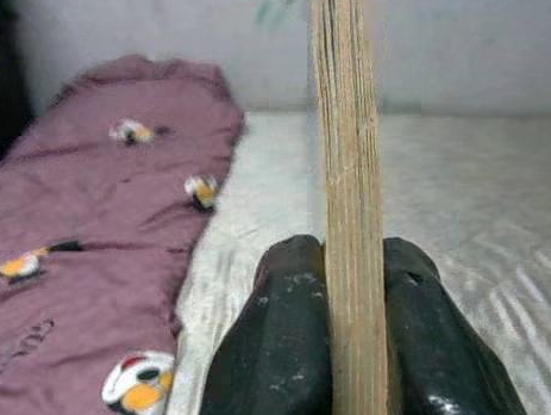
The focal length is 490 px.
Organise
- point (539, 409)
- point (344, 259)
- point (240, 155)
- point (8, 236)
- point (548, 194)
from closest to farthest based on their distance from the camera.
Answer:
point (344, 259), point (539, 409), point (8, 236), point (548, 194), point (240, 155)

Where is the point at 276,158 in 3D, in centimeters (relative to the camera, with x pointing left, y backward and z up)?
(-0.4, -111.1, 11.2)

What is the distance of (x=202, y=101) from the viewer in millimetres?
1226

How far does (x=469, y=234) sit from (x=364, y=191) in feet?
2.694

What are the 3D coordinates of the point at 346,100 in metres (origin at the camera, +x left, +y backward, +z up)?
(-0.012, -0.079, 0.017)

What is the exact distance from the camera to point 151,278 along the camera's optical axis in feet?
2.249

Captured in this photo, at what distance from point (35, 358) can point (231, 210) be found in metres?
0.427

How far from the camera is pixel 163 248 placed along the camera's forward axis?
76.1cm

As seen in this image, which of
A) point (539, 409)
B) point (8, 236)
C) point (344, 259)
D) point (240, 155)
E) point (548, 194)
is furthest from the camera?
point (240, 155)

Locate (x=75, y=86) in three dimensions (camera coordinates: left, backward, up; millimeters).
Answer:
(510, -1292, 308)

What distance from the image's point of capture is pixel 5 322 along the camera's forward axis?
24.75 inches

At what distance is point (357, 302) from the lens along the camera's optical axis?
0.065m

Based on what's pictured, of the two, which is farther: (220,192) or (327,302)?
(220,192)

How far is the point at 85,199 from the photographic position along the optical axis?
2.966ft

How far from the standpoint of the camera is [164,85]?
126.6cm

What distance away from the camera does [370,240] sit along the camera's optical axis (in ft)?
0.222

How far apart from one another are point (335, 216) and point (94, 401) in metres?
0.539

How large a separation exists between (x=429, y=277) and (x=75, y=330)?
2.014 feet

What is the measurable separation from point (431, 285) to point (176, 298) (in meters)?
0.645

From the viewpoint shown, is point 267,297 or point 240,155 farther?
point 240,155

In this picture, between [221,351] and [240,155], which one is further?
[240,155]

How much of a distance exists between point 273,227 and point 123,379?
38.6cm

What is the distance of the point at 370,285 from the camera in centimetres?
6.6
